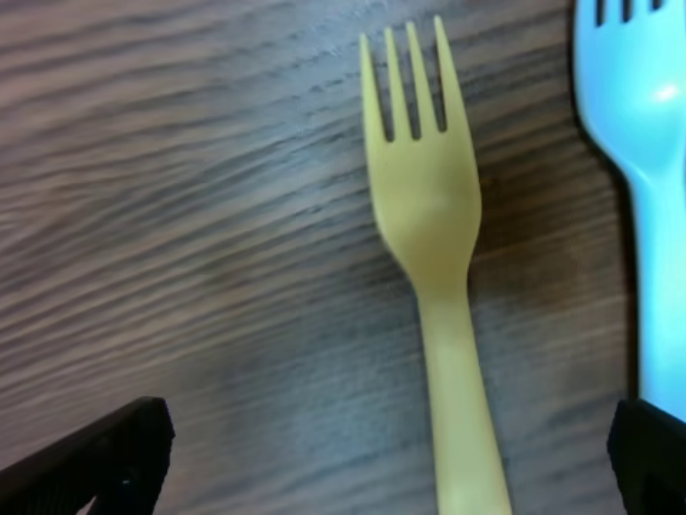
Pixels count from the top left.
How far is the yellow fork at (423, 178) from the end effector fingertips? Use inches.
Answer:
Around 2.2 inches.
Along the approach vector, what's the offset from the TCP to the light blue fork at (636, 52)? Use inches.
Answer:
Around 1.5 inches.
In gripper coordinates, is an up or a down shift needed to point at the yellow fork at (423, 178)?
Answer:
Up.
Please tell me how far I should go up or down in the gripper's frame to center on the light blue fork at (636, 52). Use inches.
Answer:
Up by 2.7 inches.
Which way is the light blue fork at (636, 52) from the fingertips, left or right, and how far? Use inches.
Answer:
Right by 2.2 inches.
